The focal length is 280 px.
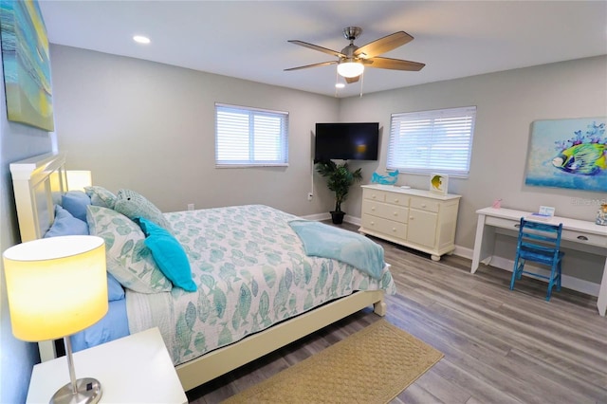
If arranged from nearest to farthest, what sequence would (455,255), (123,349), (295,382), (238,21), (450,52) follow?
(123,349) → (295,382) → (238,21) → (450,52) → (455,255)

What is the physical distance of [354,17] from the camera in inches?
87.2

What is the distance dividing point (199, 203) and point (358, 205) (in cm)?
289

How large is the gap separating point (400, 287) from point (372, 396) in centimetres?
151

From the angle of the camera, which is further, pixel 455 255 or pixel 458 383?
pixel 455 255

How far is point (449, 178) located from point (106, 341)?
166 inches

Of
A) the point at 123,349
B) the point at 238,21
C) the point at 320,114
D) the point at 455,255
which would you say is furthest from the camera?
the point at 320,114

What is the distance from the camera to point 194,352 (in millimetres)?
1549

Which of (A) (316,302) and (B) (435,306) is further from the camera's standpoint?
(B) (435,306)

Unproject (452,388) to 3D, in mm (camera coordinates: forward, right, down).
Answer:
(1772, 930, 1160)

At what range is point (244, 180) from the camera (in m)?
4.54

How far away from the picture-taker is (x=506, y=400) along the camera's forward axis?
1.70m

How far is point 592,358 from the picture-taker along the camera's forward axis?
207cm

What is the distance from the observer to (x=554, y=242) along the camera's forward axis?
305cm

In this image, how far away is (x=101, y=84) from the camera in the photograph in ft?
10.5

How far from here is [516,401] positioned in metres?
1.69

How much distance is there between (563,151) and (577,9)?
1.64m

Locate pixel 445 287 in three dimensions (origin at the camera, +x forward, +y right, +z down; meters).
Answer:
(3.06, 1.53, 0.92)

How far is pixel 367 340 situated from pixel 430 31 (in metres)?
2.58

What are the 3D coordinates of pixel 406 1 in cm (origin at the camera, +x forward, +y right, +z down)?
(196, 71, -138)

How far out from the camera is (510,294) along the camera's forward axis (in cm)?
295

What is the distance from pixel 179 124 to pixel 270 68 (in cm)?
142

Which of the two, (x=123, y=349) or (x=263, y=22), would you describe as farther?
(x=263, y=22)
